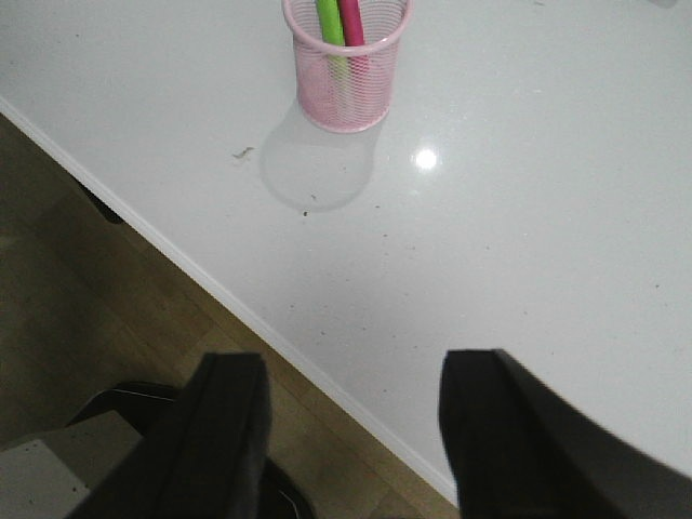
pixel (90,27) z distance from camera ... 48.1 cm
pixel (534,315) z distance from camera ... 39.0 cm
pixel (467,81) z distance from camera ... 46.6 cm
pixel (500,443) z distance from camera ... 8.6 cm
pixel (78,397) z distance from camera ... 109.7 cm
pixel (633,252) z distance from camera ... 40.9 cm
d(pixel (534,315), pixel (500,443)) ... 32.6 cm
